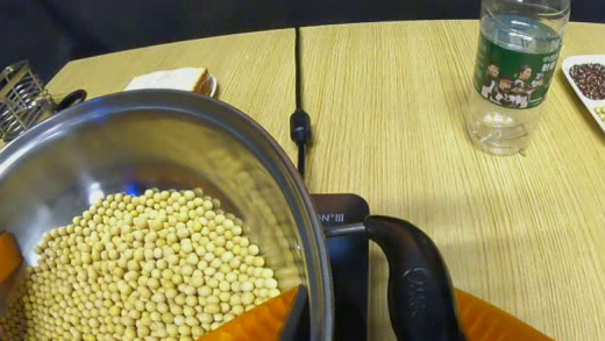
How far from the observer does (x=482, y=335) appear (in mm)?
89

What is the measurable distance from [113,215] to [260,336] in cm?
16.0

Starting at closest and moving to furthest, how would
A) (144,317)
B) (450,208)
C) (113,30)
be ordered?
(144,317), (450,208), (113,30)

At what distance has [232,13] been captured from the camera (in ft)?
1.817

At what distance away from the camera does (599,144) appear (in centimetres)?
26.4

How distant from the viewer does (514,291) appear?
20.4 centimetres

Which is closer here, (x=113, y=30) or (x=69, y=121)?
(x=69, y=121)

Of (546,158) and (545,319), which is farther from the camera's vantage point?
(546,158)

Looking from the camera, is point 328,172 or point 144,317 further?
point 328,172

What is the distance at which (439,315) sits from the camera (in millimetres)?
103

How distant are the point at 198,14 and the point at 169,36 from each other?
7.0cm

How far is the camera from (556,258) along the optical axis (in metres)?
0.210

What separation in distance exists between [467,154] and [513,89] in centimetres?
8.3

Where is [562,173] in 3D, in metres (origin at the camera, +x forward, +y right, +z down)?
(0.255, 0.206, 0.005)

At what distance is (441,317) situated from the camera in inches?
4.04

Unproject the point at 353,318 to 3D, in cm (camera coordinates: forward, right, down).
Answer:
(20.6, 2.7, 9.7)

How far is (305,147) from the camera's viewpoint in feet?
1.081

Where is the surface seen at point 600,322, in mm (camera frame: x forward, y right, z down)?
(169, 183, 114)

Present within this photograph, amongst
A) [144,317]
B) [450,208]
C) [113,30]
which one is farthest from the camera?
[113,30]

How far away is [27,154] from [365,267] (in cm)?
23.4

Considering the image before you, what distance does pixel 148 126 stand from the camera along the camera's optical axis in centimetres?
20.4

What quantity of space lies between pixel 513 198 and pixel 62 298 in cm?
31.6

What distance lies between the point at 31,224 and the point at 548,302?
0.347 m
